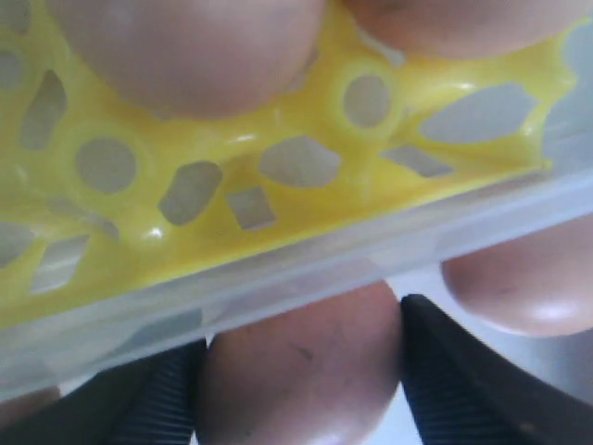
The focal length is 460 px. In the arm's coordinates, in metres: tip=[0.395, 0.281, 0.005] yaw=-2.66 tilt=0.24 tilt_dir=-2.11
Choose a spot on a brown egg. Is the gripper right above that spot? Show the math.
Brown egg: at (306, 375)
Where the gripper would land: (300, 332)
Gap right in the picture ≈ -0.005 m
Gap up in the picture ≈ 0.005 m, after correcting for the viewing angle (in raw pixels, the point is below the landing spot)
Picture right, in the arm's axes = (cos(yaw), sin(yaw)) = (cos(-2.66), sin(-2.66)) = (-0.886, -0.463)
Picture up, in the arm's axes = (-sin(yaw), cos(yaw)) = (0.463, -0.886)
Move = gap right * picture right + gap up * picture up = -0.005 * (-0.886, -0.463) + 0.005 * (0.463, -0.886) = (0.007, -0.002) m
New position = tip + move = (0.395, 0.281) + (0.007, -0.002) = (0.402, 0.279) m
Distance to move = sqrt(0.007^2 + (-0.002)^2) = 0.007 m
Lined up (within 0.02 m)? 0.007 < 0.02, so yes
